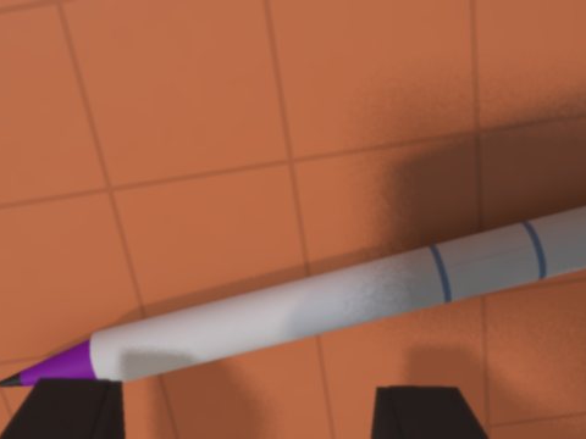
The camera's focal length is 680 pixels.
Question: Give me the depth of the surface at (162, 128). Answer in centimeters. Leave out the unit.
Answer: 10.5

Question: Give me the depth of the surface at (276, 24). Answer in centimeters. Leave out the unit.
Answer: 9.9

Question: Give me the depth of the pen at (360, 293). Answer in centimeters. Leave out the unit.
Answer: 10.8

